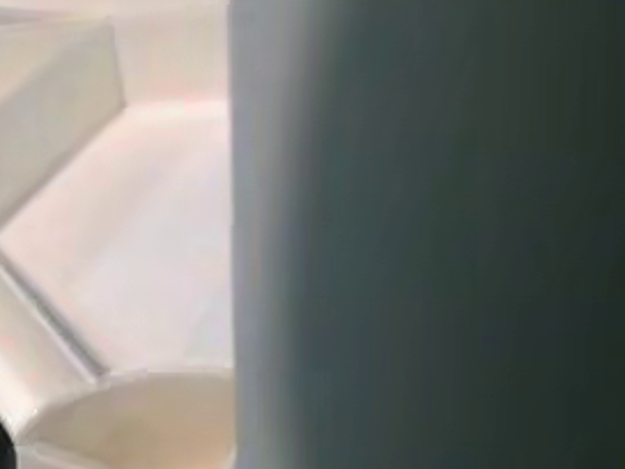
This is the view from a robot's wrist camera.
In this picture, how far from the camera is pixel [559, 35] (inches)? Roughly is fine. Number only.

3

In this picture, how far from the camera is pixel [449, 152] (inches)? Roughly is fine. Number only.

3

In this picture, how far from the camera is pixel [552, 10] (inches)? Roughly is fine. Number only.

3

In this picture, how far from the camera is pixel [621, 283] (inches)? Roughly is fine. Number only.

3

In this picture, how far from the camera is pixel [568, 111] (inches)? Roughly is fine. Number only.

3

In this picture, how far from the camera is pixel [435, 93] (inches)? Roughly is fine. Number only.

3

